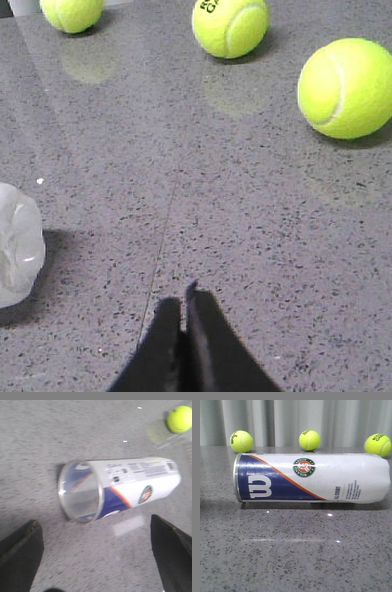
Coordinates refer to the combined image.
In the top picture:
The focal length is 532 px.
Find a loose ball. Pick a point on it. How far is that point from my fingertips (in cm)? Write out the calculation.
Where the fingertips would meet: pixel (191, 335), depth ≈ 11.7 cm
Loose ball: pixel (348, 86), depth ≈ 33.4 cm
Ahead = object depth - fingertip depth = 33.4 - 11.7 = 21.7 cm
Right of the fingertips ≈ 10.4 cm
Down from the fingertips ≈ -9.5 cm
Total distance = √(ahead² + right² + down²) = √(21.7² + 10.4² + (-9.5)²) = 25.9 cm
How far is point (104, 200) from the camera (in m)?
0.372
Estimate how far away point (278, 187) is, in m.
0.348
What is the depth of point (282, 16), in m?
0.541
